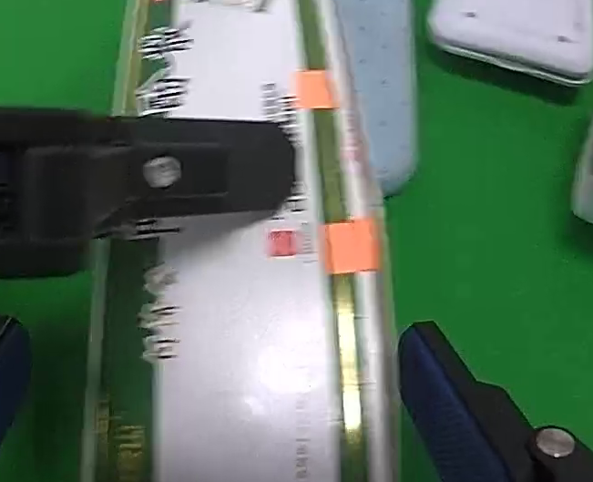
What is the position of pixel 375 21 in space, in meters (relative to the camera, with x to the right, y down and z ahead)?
(0.032, -0.082, 0.199)

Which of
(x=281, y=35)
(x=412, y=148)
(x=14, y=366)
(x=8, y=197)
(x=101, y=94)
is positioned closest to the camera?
(x=8, y=197)

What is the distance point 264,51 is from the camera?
14.1 cm

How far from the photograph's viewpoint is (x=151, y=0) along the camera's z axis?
15.4 cm

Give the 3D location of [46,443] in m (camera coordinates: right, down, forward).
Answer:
(-0.068, 0.059, 0.140)

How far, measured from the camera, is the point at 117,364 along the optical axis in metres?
0.11

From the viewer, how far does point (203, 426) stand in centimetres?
10.4

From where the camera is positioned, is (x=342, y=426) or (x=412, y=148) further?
(x=412, y=148)

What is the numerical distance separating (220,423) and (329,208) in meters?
0.05

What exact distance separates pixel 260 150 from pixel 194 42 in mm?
54

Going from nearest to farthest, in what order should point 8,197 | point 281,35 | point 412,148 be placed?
point 8,197, point 281,35, point 412,148

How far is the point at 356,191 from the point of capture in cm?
12.3

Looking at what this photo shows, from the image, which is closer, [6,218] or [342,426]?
[6,218]

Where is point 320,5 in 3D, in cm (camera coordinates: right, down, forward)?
(0.8, -6.6, 14.7)

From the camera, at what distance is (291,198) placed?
0.401 feet

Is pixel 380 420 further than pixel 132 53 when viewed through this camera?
No

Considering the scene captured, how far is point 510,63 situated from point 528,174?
0.135ft

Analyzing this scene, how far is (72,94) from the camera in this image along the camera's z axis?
0.21m

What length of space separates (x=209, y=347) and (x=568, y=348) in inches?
4.01

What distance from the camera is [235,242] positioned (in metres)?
0.12

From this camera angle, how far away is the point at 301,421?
0.10 m

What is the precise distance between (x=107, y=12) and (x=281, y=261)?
181mm

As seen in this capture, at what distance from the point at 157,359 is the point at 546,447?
75mm
